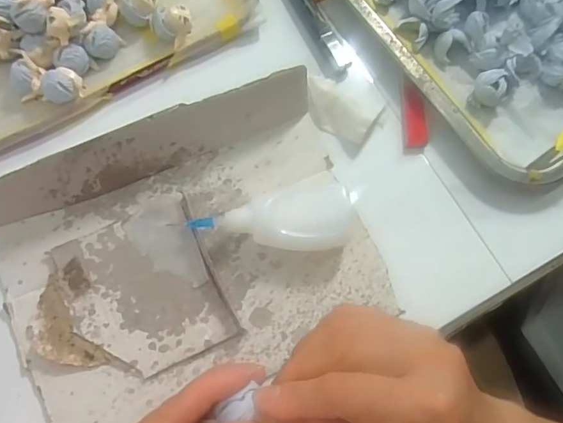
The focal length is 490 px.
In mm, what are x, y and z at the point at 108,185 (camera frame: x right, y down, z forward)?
(-117, -18, 328)

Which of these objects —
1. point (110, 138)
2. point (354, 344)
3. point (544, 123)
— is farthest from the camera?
point (544, 123)

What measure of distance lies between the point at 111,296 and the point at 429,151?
0.799 ft

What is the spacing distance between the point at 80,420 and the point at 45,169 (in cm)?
15.4

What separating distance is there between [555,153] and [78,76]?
0.34 metres

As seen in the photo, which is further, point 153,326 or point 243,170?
point 243,170

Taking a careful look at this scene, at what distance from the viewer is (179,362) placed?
11.97 inches

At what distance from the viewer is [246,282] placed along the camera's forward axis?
325mm

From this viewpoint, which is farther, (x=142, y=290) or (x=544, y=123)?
(x=544, y=123)

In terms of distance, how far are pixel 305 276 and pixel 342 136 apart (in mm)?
106

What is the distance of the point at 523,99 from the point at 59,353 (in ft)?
1.21

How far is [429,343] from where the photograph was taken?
217 mm

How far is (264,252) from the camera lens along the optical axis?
0.33m

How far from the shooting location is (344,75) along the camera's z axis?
37.5cm

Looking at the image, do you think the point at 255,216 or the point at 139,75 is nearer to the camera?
the point at 255,216

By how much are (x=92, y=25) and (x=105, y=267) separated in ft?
0.58

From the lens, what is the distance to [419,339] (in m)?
0.22

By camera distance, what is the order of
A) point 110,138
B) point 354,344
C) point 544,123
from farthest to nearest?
point 544,123 → point 110,138 → point 354,344

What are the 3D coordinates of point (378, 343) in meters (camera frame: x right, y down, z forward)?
(0.042, 0.058, 0.215)

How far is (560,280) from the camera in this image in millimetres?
628

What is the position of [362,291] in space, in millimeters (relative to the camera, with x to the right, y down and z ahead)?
(54, 53, 328)

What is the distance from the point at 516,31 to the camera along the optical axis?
0.37 metres

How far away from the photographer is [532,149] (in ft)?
1.18
